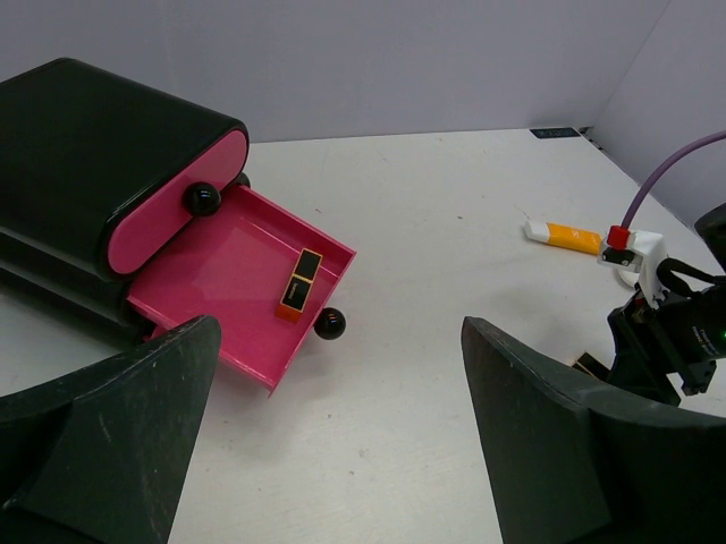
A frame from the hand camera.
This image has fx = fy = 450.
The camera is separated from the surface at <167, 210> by 34.9 centimeters.
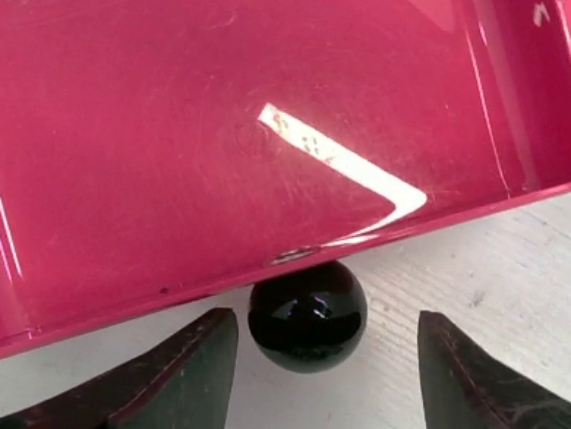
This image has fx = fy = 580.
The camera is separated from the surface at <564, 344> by 21.2 centimeters.
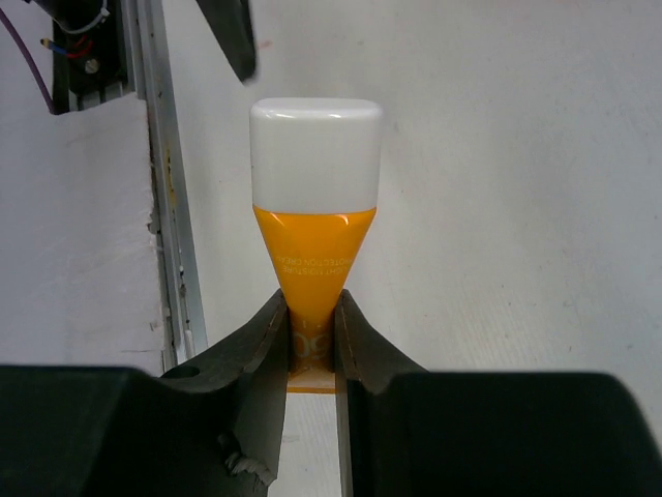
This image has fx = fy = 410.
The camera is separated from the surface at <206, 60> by 43.3 centimeters.
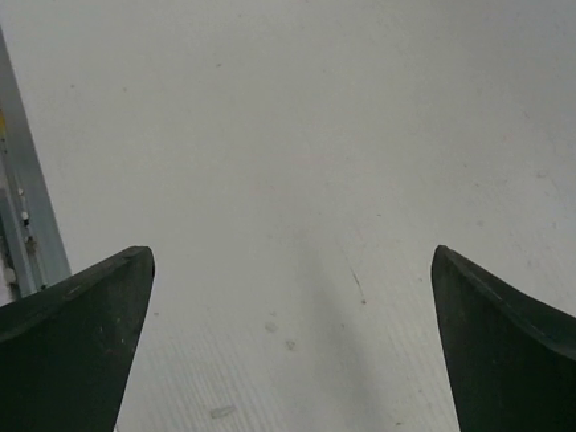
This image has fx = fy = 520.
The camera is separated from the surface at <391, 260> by 30.1 centimeters.
